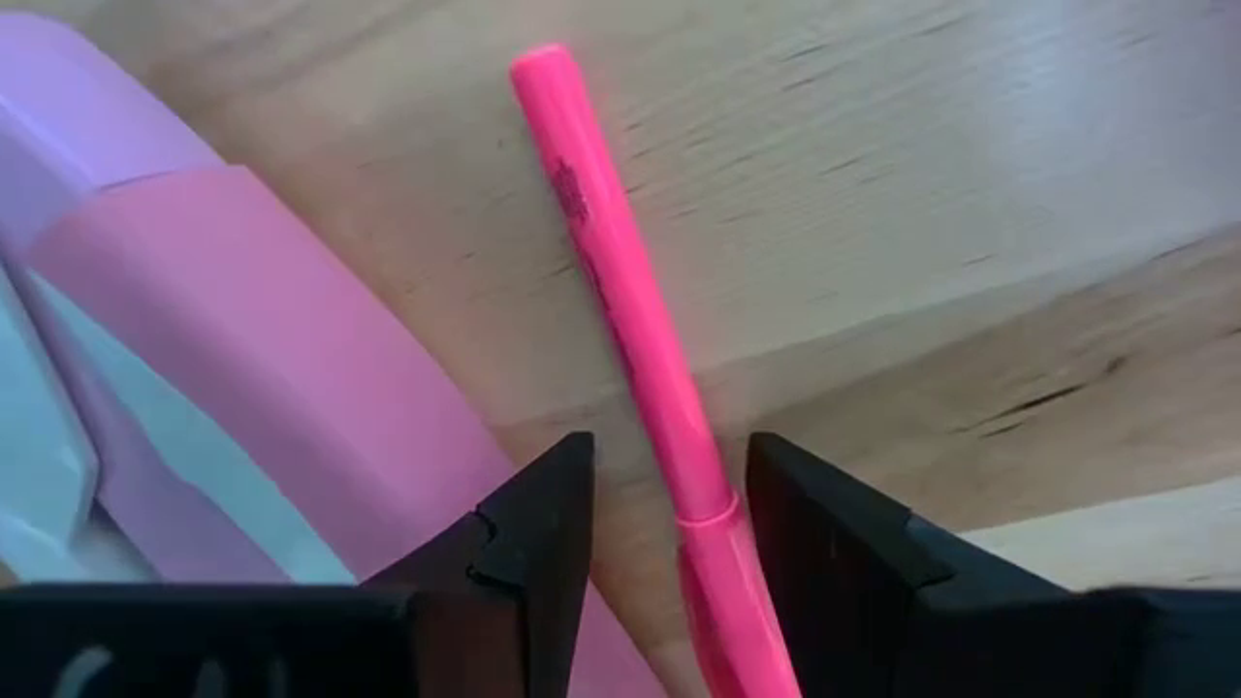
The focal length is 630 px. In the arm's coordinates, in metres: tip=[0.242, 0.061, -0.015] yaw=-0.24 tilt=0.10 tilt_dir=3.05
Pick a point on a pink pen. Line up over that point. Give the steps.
Pink pen: at (633, 320)
Going straight down, the gripper lands at: (682, 463)
Offset right in the picture ≈ -0.008 m
Offset up in the picture ≈ 0.026 m
Picture right, in the arm's axes = (cos(yaw), sin(yaw)) = (cos(-0.24), sin(-0.24)) = (0.971, -0.238)
Picture up, in the arm's axes = (-sin(yaw), cos(yaw)) = (0.238, 0.971)
Move = offset right × picture right + offset up × picture up = -0.008 × (0.971, -0.238) + 0.026 × (0.238, 0.971) = (-0.002, 0.027) m
New position = tip + move = (0.242, 0.061) + (-0.002, 0.027) = (0.240, 0.088) m
Distance to move = √((-0.002)² + 0.027²) = 0.027 m
Already lined up (within 0.02 m)? 0.027 ≥ 0.02, so no
